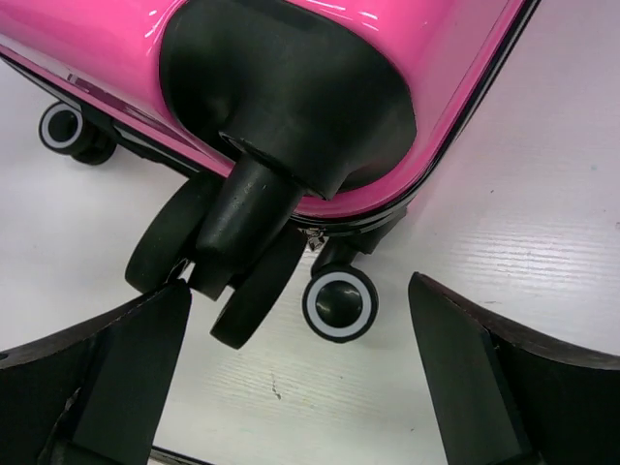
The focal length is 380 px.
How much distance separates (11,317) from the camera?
41.2cm

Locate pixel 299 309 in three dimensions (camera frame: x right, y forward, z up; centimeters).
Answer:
(-0.9, 32.7, -6.4)

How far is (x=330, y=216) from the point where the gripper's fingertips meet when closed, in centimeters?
3.8

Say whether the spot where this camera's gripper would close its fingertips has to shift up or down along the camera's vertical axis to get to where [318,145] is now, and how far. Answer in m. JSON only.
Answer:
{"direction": "up", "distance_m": 0.046}

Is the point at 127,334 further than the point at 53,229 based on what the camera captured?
No

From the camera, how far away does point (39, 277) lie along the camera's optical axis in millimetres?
413

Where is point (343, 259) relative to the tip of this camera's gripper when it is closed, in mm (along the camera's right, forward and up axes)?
(29, 133, 1)

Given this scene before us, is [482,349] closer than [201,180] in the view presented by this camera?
Yes

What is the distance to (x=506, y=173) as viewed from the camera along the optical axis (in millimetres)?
300

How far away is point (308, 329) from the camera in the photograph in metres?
0.32

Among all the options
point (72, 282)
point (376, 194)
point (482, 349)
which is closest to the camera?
point (482, 349)

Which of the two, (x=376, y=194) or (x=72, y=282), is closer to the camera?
(x=376, y=194)

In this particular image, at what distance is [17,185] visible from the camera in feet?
1.47

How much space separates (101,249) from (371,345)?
0.960ft

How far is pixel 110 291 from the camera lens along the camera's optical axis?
1.258 ft

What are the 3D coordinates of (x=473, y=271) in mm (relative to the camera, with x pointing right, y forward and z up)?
(126, 294, -29)

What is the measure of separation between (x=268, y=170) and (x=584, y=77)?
31.0 cm

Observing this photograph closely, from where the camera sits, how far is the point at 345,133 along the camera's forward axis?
11.7cm

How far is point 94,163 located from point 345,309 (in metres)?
0.33

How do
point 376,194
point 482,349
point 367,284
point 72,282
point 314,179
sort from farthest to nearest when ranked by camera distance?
point 72,282
point 367,284
point 376,194
point 314,179
point 482,349

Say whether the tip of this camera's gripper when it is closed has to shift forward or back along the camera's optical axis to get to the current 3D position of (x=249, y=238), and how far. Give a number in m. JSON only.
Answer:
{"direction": "back", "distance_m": 0.028}

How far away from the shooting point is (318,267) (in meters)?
0.29

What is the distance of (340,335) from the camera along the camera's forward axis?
275 mm

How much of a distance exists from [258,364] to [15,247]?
0.32 metres

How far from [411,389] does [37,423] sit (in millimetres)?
270

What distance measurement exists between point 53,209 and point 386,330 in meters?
0.38

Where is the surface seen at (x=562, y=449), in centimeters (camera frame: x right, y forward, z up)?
(4.2, 6.3, -3.6)
